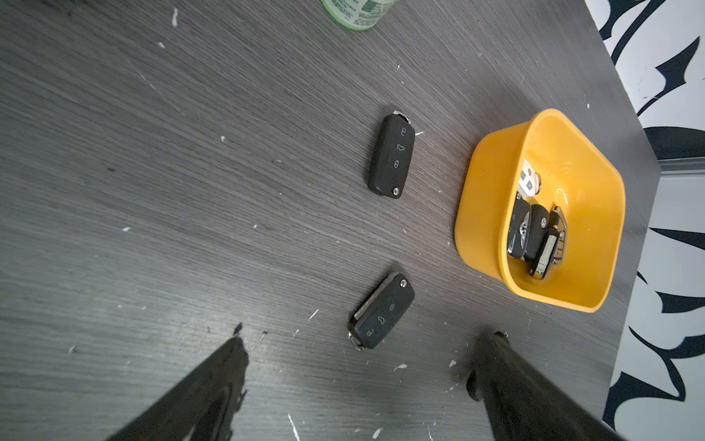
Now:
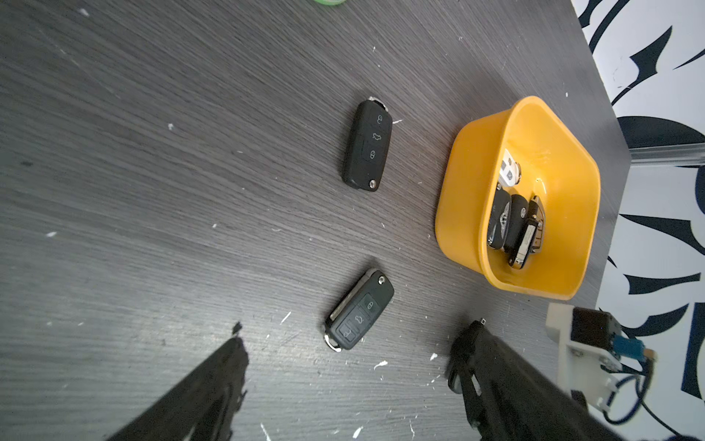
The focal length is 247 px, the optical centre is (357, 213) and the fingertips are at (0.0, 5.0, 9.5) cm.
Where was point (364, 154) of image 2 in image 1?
[388, 163]
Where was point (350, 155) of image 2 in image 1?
[375, 164]
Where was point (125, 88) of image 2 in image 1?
[188, 106]
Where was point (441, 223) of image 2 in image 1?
[461, 230]
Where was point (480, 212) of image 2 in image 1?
[500, 221]
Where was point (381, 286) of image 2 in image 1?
[403, 289]
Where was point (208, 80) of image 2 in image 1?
[254, 98]
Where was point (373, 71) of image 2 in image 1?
[397, 87]
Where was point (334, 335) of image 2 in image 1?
[357, 334]
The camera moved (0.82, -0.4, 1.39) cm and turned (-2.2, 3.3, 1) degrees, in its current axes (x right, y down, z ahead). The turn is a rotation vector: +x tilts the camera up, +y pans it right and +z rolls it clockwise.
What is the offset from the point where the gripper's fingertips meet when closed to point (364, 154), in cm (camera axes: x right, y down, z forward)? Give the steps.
In image 1: (388, 163)
Lens distortion: small
With the camera's turn undone = (388, 163) rotated by (2.2, -3.3, -1) degrees = (373, 153)
Parallax in x = 373 - 364 = 9 px, too small to triangulate
Estimated depth ≈ 19.0 cm
Right of the camera ≈ 0.5 cm
Down from the camera ≈ -4.3 cm
From the fingertips = (right, down, depth) - fingertips = (0.5, -4.3, 19.0) - (0.0, 5.0, 9.5) = (0.5, -9.3, 9.5) cm
Would closing now pinch that exact spot? no
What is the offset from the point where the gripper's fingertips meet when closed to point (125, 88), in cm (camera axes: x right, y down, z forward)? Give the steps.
In image 1: (188, 106)
Lens distortion: small
With the camera's turn undone = (188, 106) rotated by (2.2, -3.3, -1) degrees = (161, 93)
Parallax in x = 161 - 125 = 36 px
Pixels from centre = 161 - 357 = -196 px
Depth = (focal length · move right - pixels from centre · move ahead) / parallax = (247 · 0.82 - (-196) · 1.39) / 36 = (202.54 - (-272.44)) / 36 = 474.98 / 36 = 13.2 cm
Right of the camera ≈ -12.5 cm
Down from the camera ≈ -6.3 cm
From the fingertips = (right, down, depth) - fingertips = (-12.5, -6.3, 13.2) - (0.0, 5.0, 9.5) = (-12.5, -11.3, 3.7) cm
Would closing now pinch that exact spot? no
